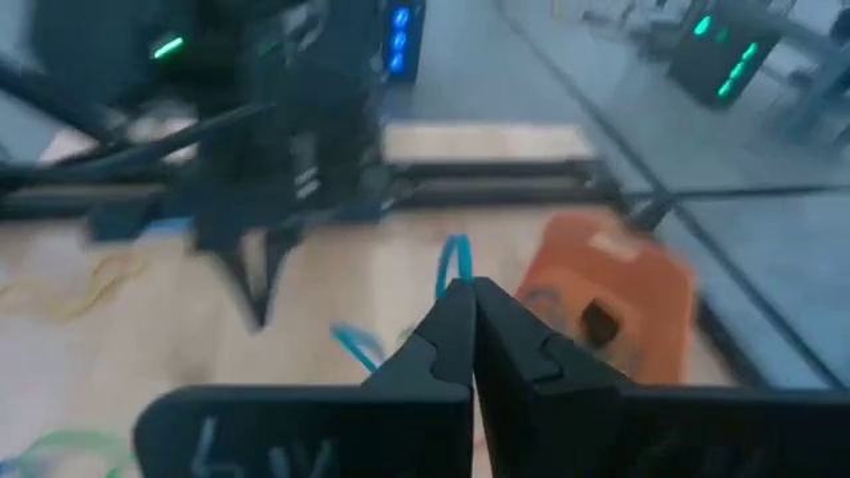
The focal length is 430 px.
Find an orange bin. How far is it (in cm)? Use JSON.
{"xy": [606, 287], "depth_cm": 46.5}
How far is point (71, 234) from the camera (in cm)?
43.6
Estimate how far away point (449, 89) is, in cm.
255.1
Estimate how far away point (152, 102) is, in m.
0.211
